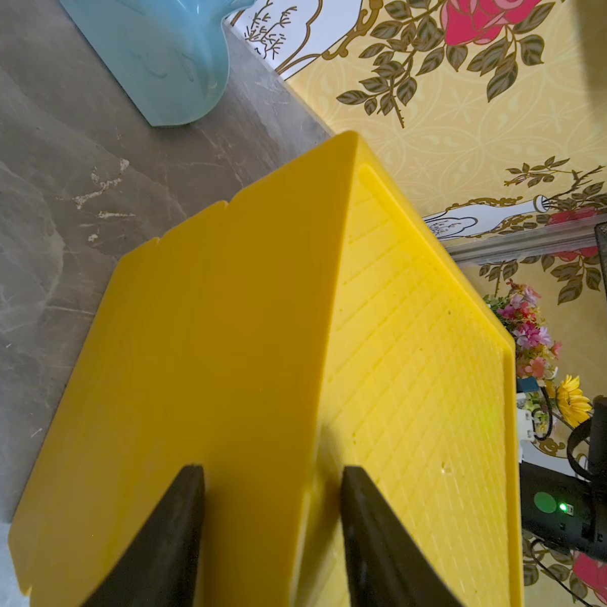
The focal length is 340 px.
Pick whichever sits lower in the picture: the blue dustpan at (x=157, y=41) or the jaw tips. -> the jaw tips
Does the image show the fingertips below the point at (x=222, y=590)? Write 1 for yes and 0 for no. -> 0
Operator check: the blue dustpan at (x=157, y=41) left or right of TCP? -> left
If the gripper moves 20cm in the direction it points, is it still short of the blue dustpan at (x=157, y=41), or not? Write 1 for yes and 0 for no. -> 1
